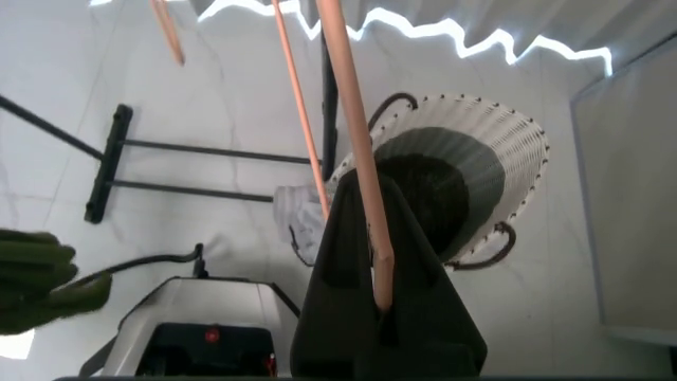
Question: Depth reading at the spot at column 246, row 140? Measure in cm. Just the number.
Answer: 117.4

Question: From the viewpoint of this shot, is the spot at column 189, row 85 under 50 cm away? True or false?
Answer: false

Question: What's the distance to the spot at column 244, row 200 from the camera position? Measure in cm. Just the number.
Answer: 111.8

Question: Say the depth of the spot at column 432, row 181. Measure in cm. Just the number.
Answer: 107.7

